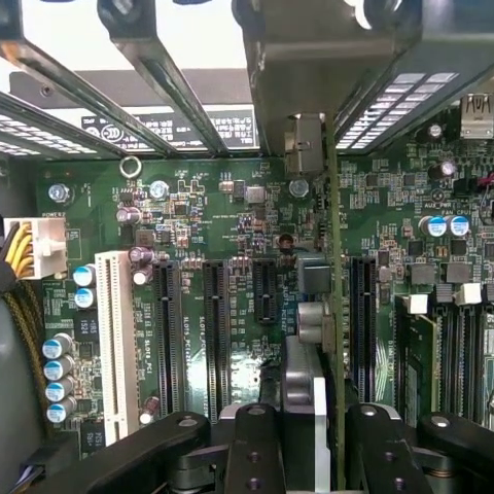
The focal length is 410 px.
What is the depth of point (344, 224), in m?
0.172
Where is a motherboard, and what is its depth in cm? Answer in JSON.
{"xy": [478, 290], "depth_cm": 15.7}
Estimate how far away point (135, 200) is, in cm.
16.9
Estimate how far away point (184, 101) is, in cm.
9.5
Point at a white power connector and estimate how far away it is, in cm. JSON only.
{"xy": [47, 231], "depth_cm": 15.4}
